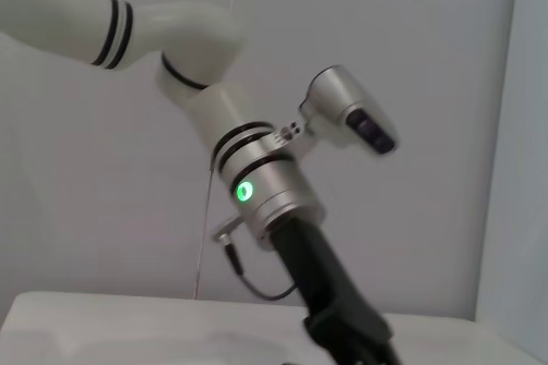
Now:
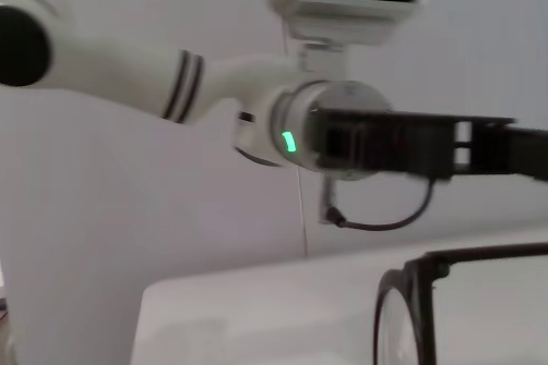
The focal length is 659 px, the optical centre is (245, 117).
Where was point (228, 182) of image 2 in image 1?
[131, 203]
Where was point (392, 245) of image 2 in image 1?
[282, 303]
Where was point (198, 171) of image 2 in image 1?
[102, 185]
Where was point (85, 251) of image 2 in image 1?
out of view
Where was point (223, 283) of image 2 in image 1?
[101, 308]
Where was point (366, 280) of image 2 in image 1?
[250, 330]
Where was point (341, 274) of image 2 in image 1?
[226, 320]
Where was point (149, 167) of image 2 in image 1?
[51, 170]
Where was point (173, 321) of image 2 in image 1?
[39, 334]
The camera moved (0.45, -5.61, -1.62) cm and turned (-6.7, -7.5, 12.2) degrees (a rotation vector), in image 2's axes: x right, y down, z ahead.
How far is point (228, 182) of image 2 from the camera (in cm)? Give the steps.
Match in image 1: (131, 203)
Lens distortion: small
Corrected for the turn = (131, 203) rotated by (6.7, 7.5, -12.2) degrees = (231, 138)
Parallax in y = 138 − 182 = -44 px
Pixels from centre = 138 − 117 = 21 px
Depth = (focal length × move down − pixels from centre × move ahead) ÷ parallax = (659 × (-5.61) − 21 × (-1.62)) ÷ (-44) = (-3696.99 − (-34.02)) ÷ (-44) = -3662.97 ÷ (-44) = 83.2 cm
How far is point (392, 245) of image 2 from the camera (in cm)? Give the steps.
Match in image 1: (282, 303)
Lens distortion: small
Corrected for the turn = (282, 303) rotated by (6.7, 7.5, -12.2) degrees = (398, 204)
Parallax in y = 204 − 245 = -41 px
Pixels from centre = 204 − 117 = 87 px
Depth = (focal length × move down − pixels from centre × move ahead) ÷ parallax = (659 × (-5.61) − 87 × (-1.62)) ÷ (-41) = (-3696.99 − (-140.94)) ÷ (-41) = -3556.05 ÷ (-41) = 86.7 cm
